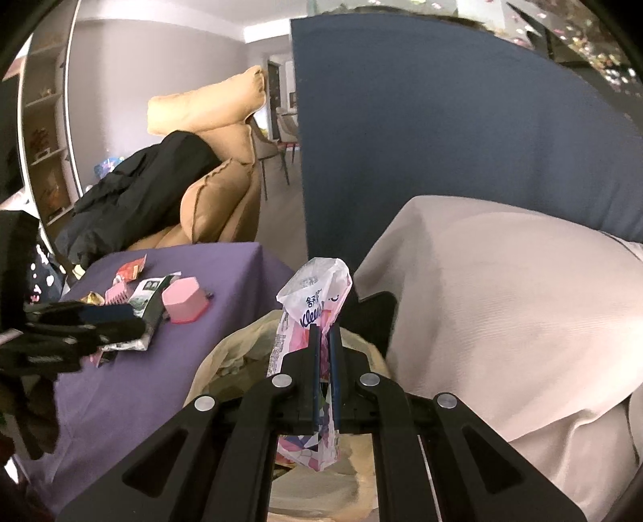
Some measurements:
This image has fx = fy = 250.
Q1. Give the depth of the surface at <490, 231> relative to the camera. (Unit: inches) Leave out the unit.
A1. 7.3

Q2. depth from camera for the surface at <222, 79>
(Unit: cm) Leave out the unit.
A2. 270.3

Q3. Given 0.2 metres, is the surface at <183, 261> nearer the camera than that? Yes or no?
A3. No.

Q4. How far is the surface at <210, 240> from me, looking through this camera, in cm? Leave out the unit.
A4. 53.8

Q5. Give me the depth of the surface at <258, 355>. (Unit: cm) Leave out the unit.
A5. 29.8

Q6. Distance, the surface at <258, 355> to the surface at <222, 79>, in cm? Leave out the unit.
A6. 409.9

